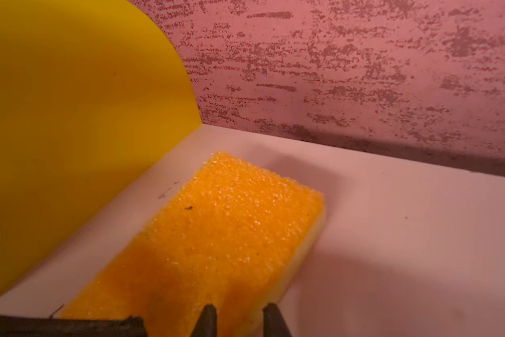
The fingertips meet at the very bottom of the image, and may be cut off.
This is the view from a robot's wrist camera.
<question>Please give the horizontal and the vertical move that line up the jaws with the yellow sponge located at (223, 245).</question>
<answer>0.004 m to the left / 0.008 m up</answer>
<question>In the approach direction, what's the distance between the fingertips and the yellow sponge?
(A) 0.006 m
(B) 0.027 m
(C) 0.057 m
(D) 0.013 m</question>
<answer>(B)</answer>
